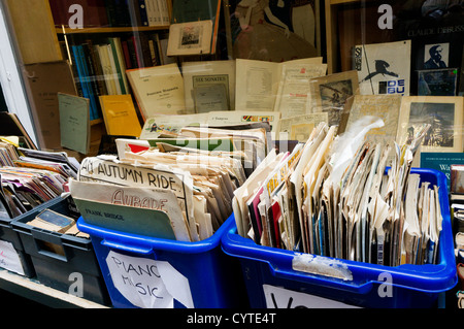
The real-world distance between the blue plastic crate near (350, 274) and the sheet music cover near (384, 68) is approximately 0.87 m.
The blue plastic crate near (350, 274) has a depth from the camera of 0.93 m.
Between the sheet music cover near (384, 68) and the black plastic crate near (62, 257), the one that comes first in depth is the black plastic crate.
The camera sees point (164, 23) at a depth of 1.92 m.
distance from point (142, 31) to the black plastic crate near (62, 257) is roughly 1.02 m
